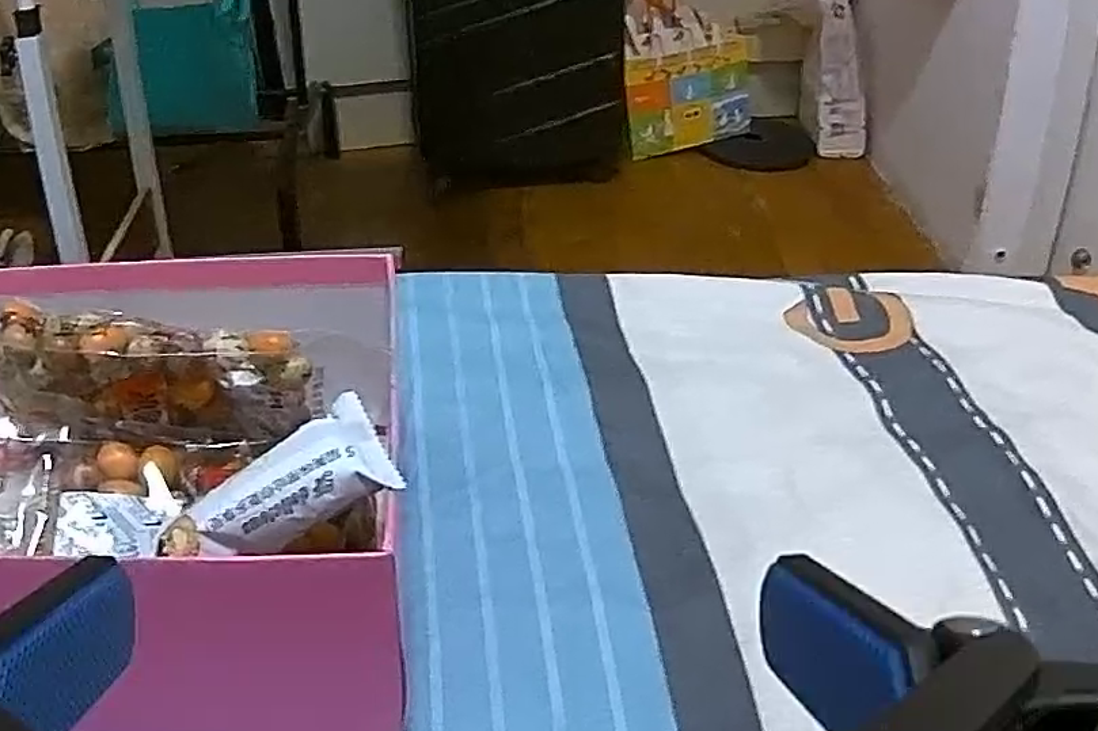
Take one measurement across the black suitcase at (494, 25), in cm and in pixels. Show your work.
Actual span ≈ 36.6 cm
Endpoints: (404, 31), (626, 18)
Apparent span = √((626 − 404)² + (31 − 18)²) = 222 px
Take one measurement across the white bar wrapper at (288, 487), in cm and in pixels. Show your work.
Actual span ≈ 7.4 cm
Endpoints: (199, 537), (379, 438)
Apparent span = √((379 − 199)² + (537 − 438)²) = 205 px
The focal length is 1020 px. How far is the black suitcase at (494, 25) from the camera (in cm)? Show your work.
Depth = focal length × actual span ÷ apparent span = 1020 × 36.6 ÷ 222 = 168.2 cm
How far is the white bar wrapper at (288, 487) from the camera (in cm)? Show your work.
Depth = focal length × actual span ÷ apparent span = 1020 × 7.4 ÷ 205 = 36.8 cm
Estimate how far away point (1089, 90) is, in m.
1.231
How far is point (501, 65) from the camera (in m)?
1.634
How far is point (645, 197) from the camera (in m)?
1.732
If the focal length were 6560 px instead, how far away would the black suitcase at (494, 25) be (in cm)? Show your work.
Depth = focal length × actual span ÷ apparent span = 6560 × 36.6 ÷ 222 = 1081.5 cm
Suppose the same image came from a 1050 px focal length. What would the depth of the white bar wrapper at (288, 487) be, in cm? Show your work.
Depth = focal length × actual span ÷ apparent span = 1050 × 7.4 ÷ 205 = 37.9 cm
